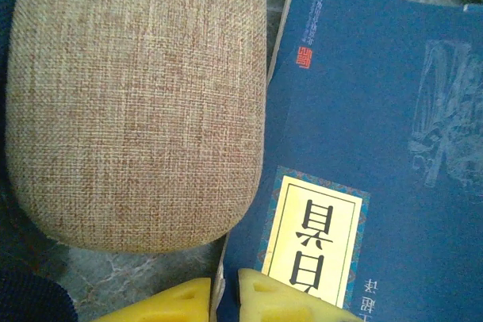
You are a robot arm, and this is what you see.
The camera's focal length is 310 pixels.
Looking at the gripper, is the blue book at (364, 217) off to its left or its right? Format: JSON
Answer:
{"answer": "right"}
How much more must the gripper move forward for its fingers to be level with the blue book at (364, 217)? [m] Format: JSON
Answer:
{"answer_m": 0.015}
